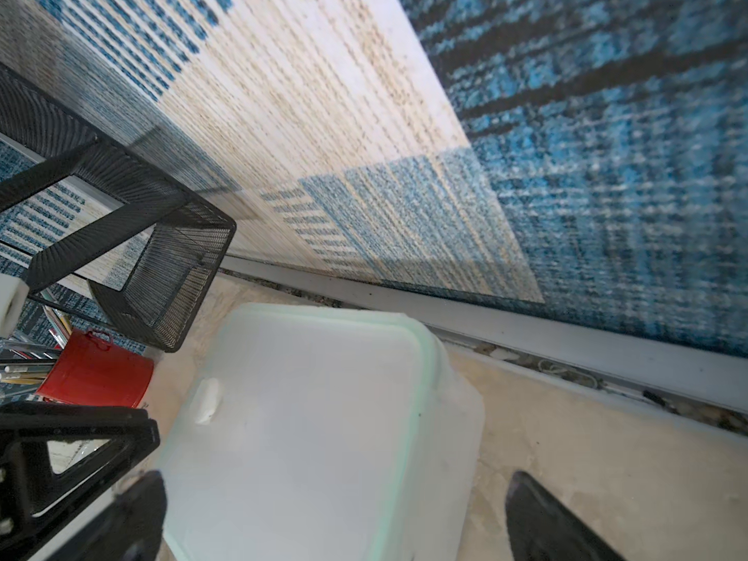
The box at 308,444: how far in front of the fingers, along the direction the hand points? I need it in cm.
around 5.0 cm
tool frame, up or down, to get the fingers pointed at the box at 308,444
down
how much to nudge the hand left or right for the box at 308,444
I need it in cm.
left 1.3 cm
